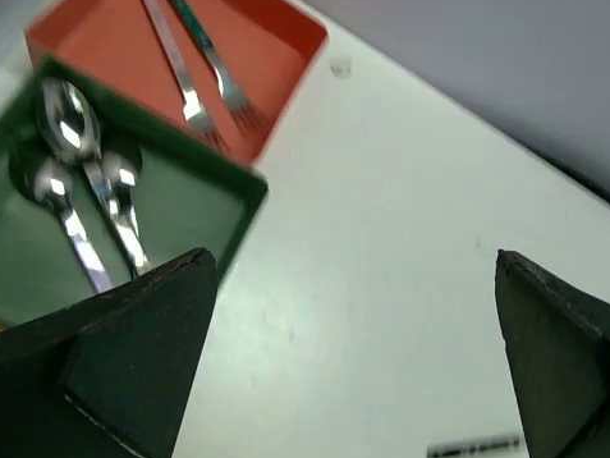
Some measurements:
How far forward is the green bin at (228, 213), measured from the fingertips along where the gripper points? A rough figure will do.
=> Roughly 209 mm.
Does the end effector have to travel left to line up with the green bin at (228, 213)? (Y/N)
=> Y
